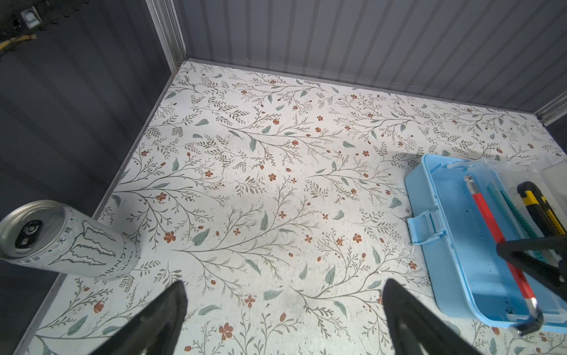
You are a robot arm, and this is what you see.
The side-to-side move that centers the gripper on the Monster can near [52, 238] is 21.3 cm to the left.
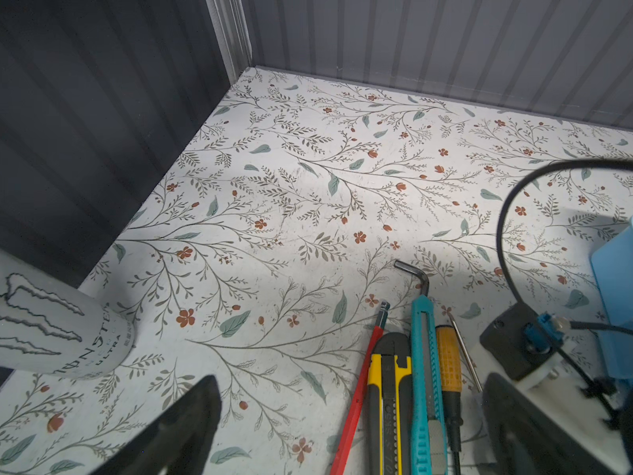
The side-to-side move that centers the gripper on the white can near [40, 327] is 20.3 cm to the left.
